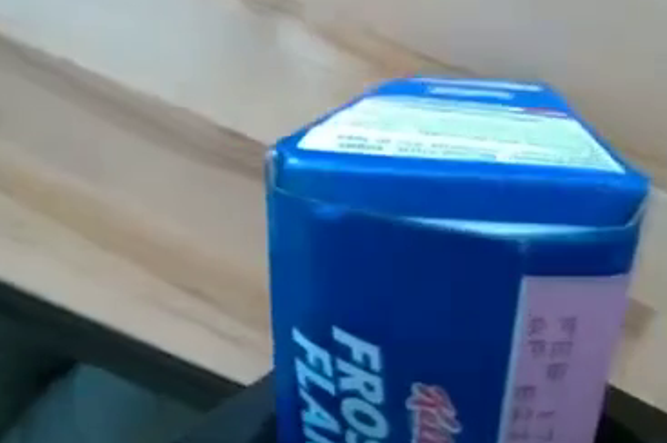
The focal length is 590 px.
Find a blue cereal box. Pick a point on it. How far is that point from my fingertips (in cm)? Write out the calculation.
Where the fingertips would meet: pixel (431, 390), depth ≈ 10.9 cm
Blue cereal box: pixel (447, 344), depth ≈ 6.2 cm
Forward = object depth - fingertip depth = 6.2 - 10.9 = -4.7 cm
Right of the fingertips ≈ -0.3 cm
Down from the fingertips ≈ -1.3 cm
Straight-line distance = sqrt(forward^2 + right^2 + down^2) = sqrt((-4.7)^2 + (-0.3)^2 + (-1.3)^2) = 4.9 cm
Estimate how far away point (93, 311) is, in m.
0.238
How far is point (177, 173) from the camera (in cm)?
20.3
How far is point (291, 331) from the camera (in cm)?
6.7
